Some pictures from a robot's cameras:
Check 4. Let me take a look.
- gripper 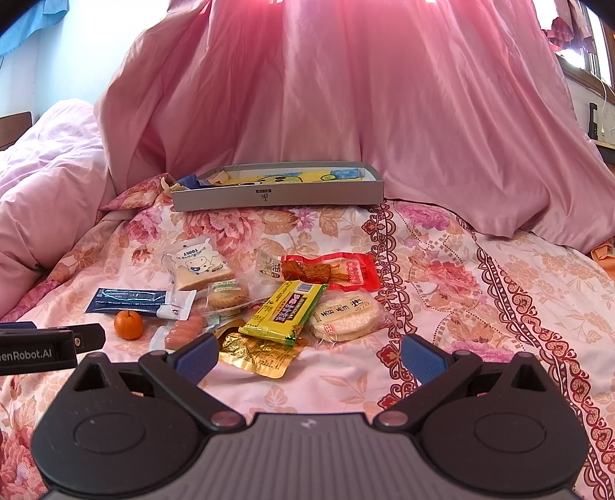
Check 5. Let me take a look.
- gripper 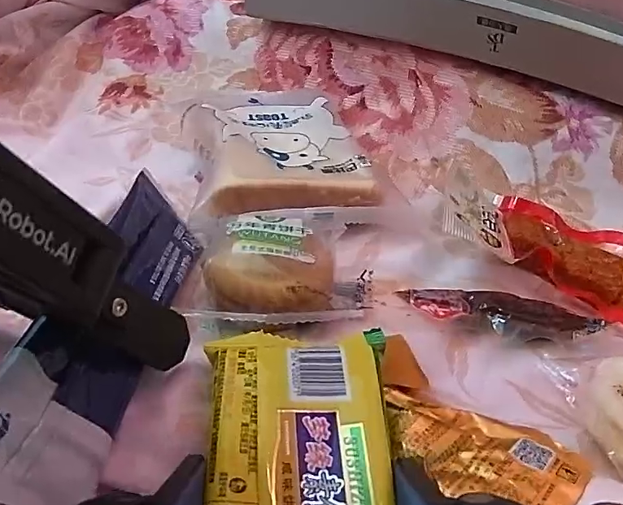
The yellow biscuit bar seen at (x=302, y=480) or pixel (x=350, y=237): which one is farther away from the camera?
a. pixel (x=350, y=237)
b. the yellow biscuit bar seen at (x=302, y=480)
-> a. pixel (x=350, y=237)
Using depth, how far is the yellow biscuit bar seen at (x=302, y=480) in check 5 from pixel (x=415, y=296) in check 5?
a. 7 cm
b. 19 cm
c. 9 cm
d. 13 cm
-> d. 13 cm
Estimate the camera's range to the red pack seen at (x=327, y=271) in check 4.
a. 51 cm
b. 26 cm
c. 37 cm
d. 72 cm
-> c. 37 cm
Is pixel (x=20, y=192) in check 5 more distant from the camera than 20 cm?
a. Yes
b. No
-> b. No
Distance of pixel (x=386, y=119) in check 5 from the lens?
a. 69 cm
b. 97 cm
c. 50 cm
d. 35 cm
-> d. 35 cm
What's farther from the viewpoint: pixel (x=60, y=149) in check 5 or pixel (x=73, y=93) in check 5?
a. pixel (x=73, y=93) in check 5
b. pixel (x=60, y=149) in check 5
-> a. pixel (x=73, y=93) in check 5
